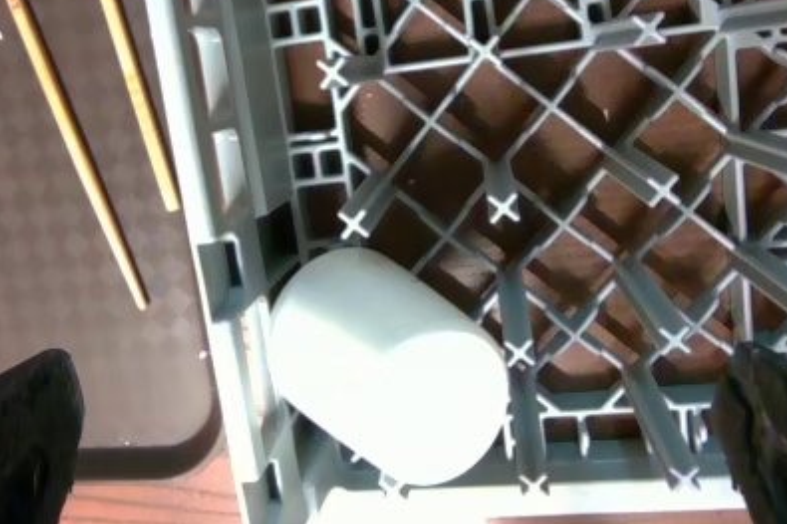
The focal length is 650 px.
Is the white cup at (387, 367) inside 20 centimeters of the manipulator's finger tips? Yep
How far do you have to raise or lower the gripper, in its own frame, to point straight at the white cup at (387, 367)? 7.8 centimeters down
